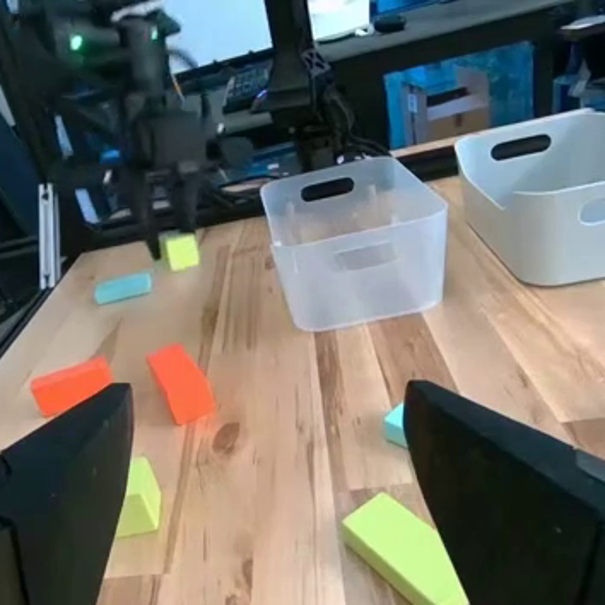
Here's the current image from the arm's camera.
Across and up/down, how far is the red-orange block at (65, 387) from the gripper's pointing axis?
You'd move 5.4 inches to the left and 6.2 inches down.

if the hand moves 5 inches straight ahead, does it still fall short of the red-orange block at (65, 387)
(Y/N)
Y

